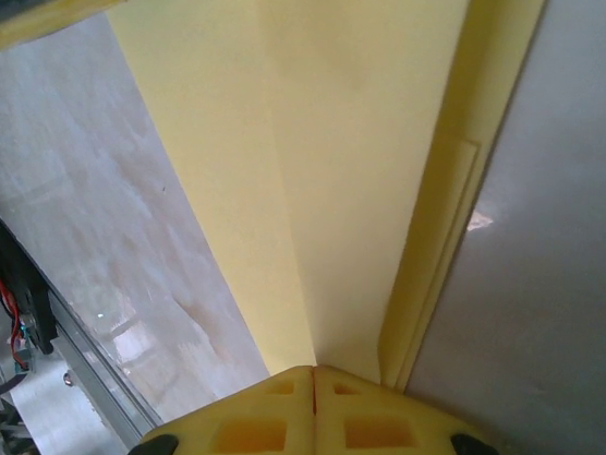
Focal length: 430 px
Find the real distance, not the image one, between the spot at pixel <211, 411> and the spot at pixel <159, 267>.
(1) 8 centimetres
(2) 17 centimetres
(1)

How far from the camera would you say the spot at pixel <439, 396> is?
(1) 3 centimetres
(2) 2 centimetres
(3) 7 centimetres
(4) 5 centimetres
(3)

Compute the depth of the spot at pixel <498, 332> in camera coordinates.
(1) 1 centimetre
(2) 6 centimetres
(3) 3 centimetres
(2)

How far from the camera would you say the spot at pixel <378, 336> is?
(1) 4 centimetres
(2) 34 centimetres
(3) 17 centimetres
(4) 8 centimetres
(4)

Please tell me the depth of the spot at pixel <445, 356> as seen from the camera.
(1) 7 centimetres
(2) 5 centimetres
(1)

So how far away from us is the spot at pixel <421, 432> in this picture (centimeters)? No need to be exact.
6 centimetres

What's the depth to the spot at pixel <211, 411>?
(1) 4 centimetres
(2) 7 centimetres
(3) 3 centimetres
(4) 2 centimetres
(2)

